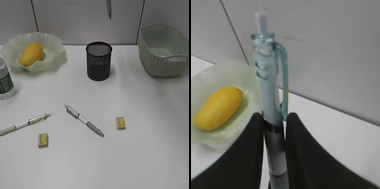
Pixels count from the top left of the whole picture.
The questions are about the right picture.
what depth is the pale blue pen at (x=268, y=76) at 9.9 cm or so.
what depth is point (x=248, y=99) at 48.0 cm or so.
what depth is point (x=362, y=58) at 29.7 cm or so.
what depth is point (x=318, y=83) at 39.8 cm or so.
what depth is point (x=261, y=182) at 37.5 cm or so.
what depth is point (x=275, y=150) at 11.7 cm or so.
